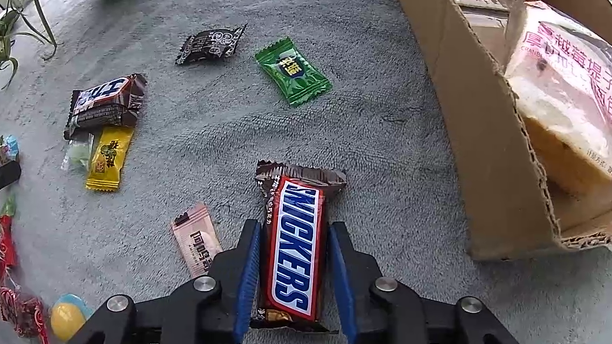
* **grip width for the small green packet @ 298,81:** 2 centimetres.
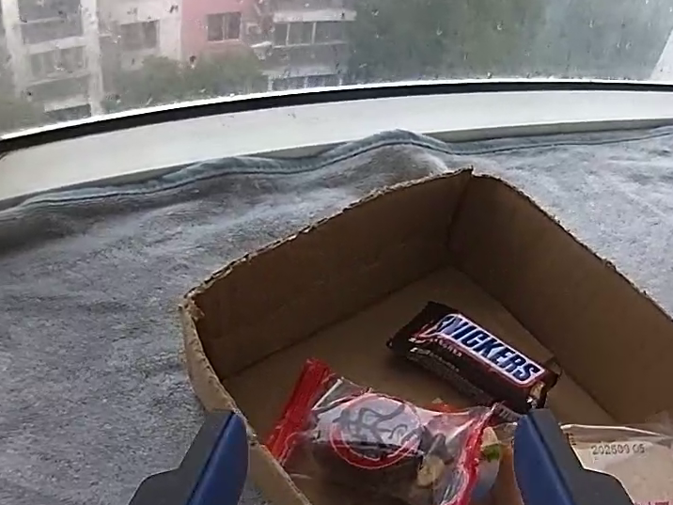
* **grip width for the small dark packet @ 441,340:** 3 centimetres.
